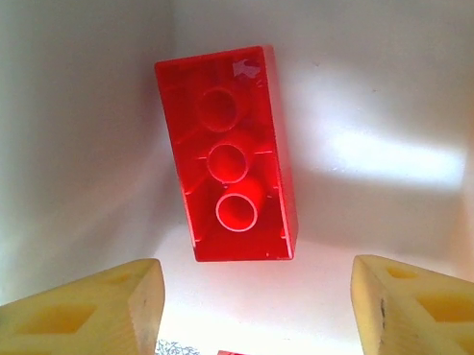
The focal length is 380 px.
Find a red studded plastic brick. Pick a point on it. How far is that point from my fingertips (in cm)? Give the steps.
Where the fingertips would meet: at (257, 273), depth ≈ 9.3 cm
Red studded plastic brick: at (221, 97), depth ≈ 10.8 cm
Ahead = object depth - fingertip depth = 10.8 - 9.3 = 1.5 cm
Right of the fingertips ≈ -1.0 cm
Down from the fingertips ≈ -4.5 cm
Straight-line distance = √(ahead² + right² + down²) = √(1.5² + (-1.0)² + (-4.5)²) = 4.8 cm
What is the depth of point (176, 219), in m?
0.147
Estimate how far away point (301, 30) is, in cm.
11.9
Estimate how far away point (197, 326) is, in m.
0.162
